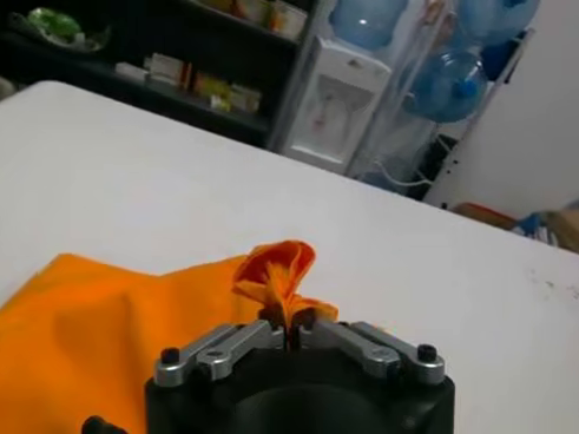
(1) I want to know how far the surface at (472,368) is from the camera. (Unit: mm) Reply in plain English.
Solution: About 404 mm from the camera.
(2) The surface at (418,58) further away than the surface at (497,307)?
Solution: Yes.
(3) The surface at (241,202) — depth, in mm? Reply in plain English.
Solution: The surface at (241,202) sits about 503 mm away.
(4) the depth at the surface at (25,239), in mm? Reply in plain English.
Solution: It's 323 mm away.
